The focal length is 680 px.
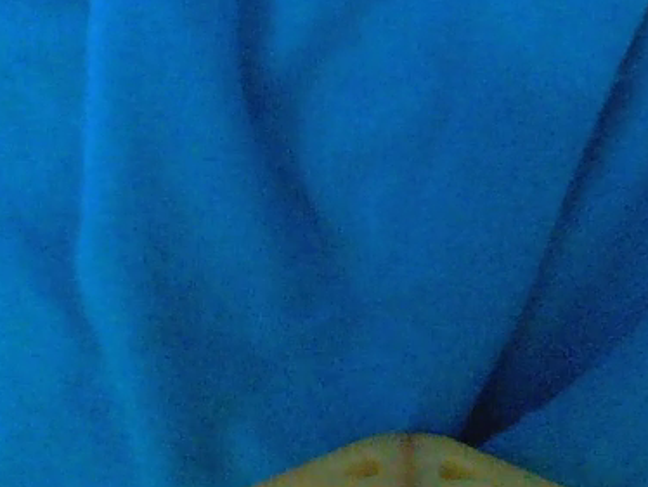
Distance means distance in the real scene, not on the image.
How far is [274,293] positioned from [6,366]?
0.042 m

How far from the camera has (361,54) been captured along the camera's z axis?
0.269 feet

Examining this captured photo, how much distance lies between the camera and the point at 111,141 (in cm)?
8.7

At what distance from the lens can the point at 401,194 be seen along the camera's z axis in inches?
3.26

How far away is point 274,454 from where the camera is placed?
9.2cm

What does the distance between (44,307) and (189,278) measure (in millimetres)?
23

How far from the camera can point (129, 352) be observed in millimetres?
92

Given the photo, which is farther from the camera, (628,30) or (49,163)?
(49,163)

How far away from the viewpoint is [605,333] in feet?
0.271

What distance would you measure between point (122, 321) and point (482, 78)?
2.17 inches

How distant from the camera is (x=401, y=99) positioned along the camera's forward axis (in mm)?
81

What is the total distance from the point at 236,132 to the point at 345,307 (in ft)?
0.086

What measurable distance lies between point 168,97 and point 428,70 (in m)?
0.032

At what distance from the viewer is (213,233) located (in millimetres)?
88

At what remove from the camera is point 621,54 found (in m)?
0.074

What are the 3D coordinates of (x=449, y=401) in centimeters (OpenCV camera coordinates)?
(1.6, 2.0, 8.5)

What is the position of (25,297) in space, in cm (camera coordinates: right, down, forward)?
(-4.1, 0.7, 9.8)

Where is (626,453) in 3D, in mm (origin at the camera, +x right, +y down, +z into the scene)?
(37, 26, 79)
